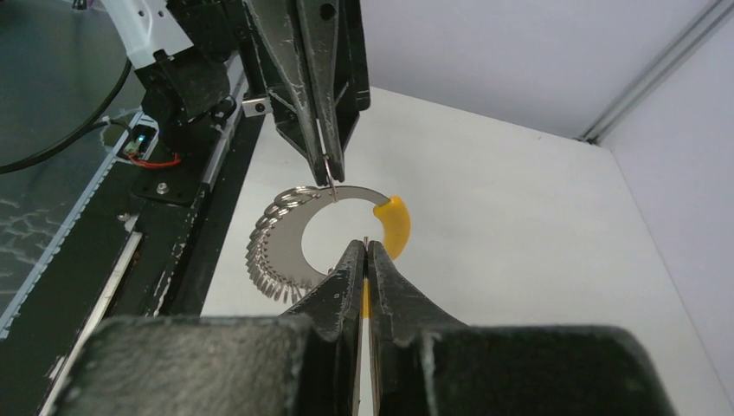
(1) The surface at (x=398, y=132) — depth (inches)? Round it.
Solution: approximately 26 in
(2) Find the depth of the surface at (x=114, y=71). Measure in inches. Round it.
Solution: approximately 22 in
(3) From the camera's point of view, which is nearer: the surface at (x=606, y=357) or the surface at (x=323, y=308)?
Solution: the surface at (x=606, y=357)
